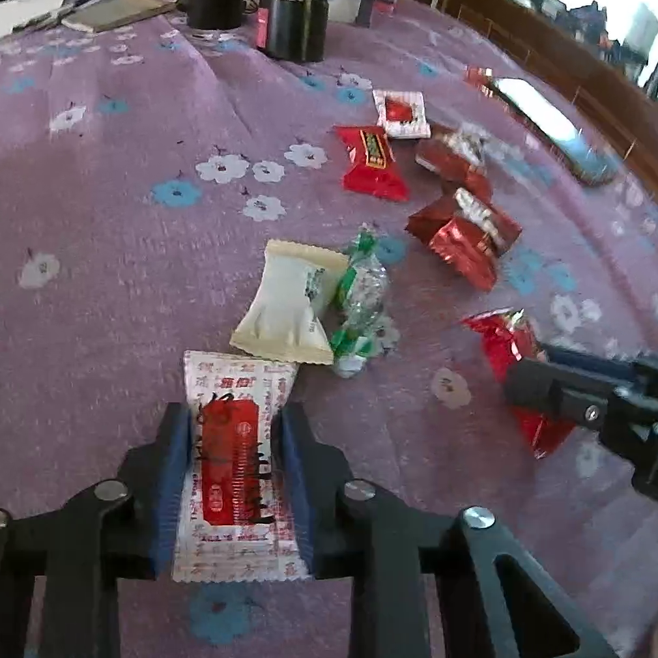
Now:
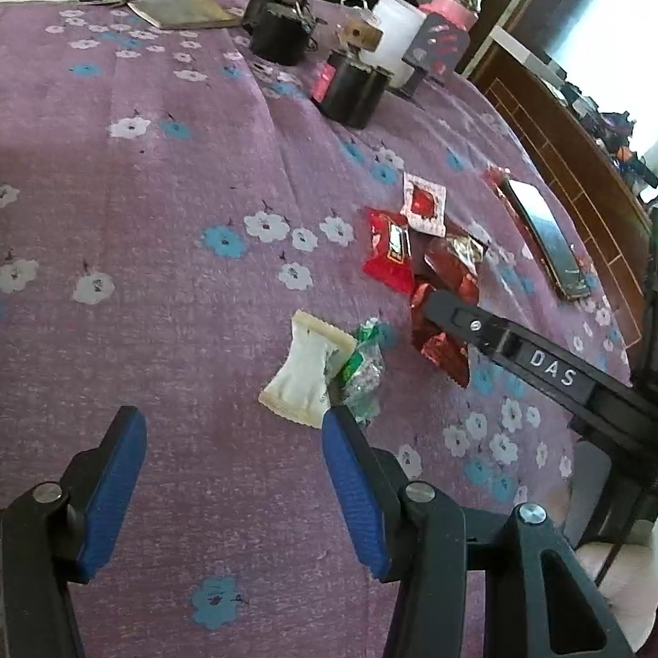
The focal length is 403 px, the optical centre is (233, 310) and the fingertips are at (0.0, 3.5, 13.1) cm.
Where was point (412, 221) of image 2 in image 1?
[390, 129]
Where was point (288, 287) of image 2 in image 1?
[256, 220]
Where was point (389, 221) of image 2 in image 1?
[362, 133]
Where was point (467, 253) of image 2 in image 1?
[463, 145]
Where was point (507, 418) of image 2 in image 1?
[560, 317]
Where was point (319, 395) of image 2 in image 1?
[307, 323]
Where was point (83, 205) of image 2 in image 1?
[26, 199]
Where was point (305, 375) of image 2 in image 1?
[284, 303]
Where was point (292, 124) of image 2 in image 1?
[239, 72]
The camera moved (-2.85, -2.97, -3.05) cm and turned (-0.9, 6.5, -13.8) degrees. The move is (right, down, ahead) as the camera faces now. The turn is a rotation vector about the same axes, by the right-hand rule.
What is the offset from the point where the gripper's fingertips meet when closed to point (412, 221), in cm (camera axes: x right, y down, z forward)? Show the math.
Same point in image 1: (390, 129)
Lens distortion: too large to triangulate
Depth ≈ 25.9 cm
Right of the camera ≈ 12.5 cm
Down from the camera ≈ -6.3 cm
Offset = (right, down, depth) - fingertips = (12.5, -6.3, 25.9) - (0.0, 3.5, 13.1) = (12.5, -9.8, 12.8) cm
Would the fingertips close on that exact spot? no
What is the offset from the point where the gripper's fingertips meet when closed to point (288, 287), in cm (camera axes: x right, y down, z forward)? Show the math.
Same point in image 1: (256, 220)
Lens distortion: small
Corrected for the turn = (256, 220) rotated by (0.9, -6.5, 13.8) degrees = (232, 216)
Disparity in y = 216 - 287 = -71 px
Pixels from centre = 216 - 310 = -94 px
Depth = (focal length · move down - pixels from centre · move ahead) / disparity = (403 · (-2.97) - (-94) · (-3.05)) / (-71) = (-1196.91 - 286.7) / (-71) = -1483.61 / (-71) = 20.9 cm
Right of the camera = (x - centre x) · depth / focal length = (288 - 233) · 20.9 / 403 = 2.9 cm
Down from the camera = (y - centre y) · depth / focal length = (287 - 310) · 20.9 / 403 = -1.2 cm
Offset = (right, down, depth) - fingertips = (2.9, -1.2, 20.9) - (0.0, 3.5, 13.1) = (2.9, -4.7, 7.8) cm
Would the fingertips close on that exact spot? no
